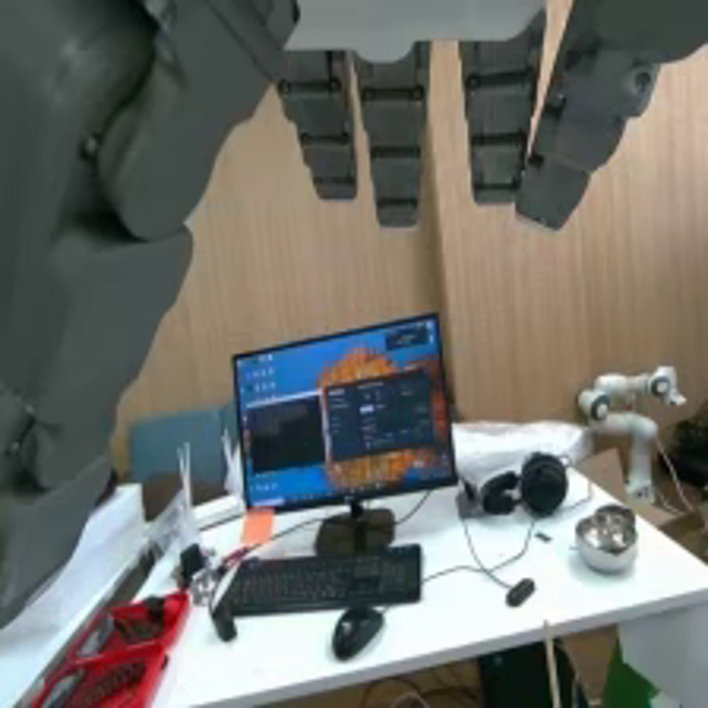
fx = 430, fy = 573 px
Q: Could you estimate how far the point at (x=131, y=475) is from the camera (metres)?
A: 2.65 meters.
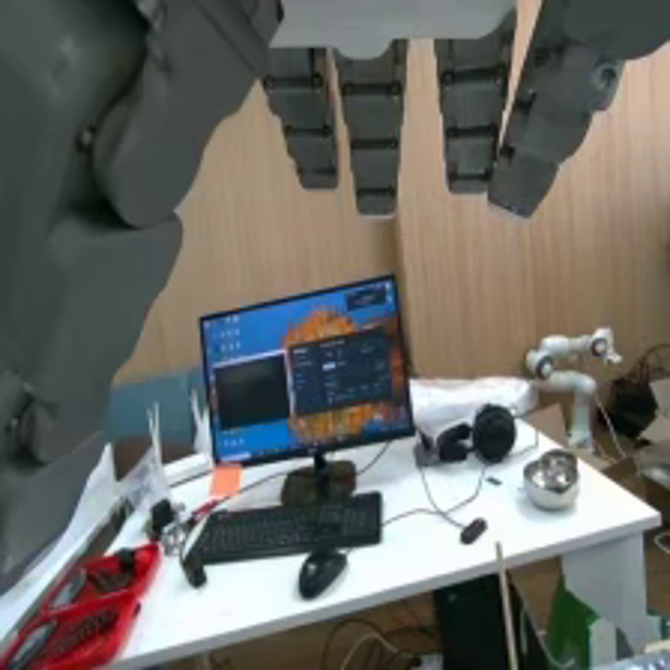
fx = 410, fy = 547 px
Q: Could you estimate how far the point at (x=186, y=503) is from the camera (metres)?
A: 1.19 meters.
